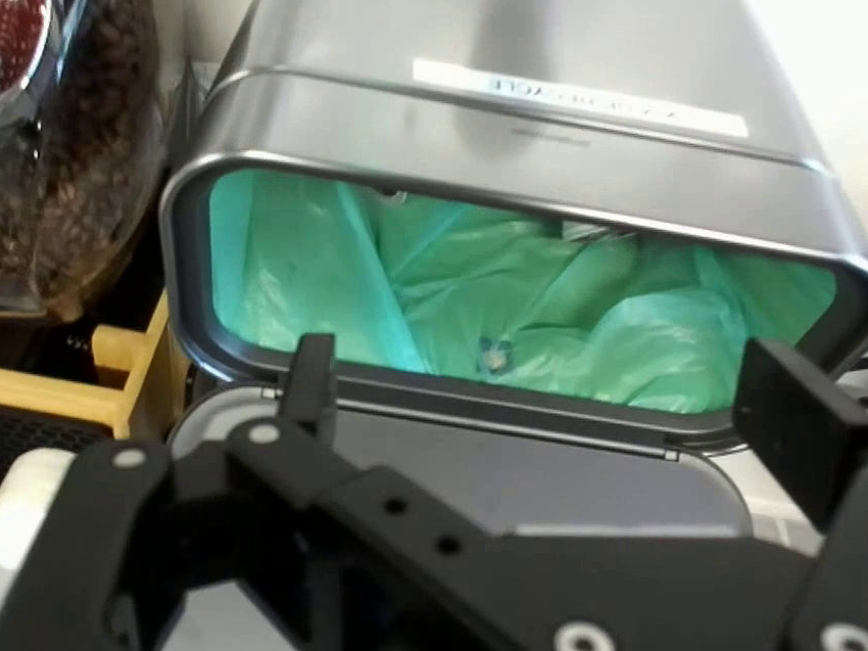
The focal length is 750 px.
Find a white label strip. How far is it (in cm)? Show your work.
Location: (443, 75)
Opposite edges: (412, 69), (746, 127)
Span in pixels = √((746 - 412)² + (127 - 69)²) = 339 px
Real span ≈ 12.0 cm
Depth = focal length · real span / span in pixels = 750 · 12.0 / 339 = 26.5 cm
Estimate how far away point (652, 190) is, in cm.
23.4
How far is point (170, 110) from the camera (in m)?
0.380
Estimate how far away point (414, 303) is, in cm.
32.6
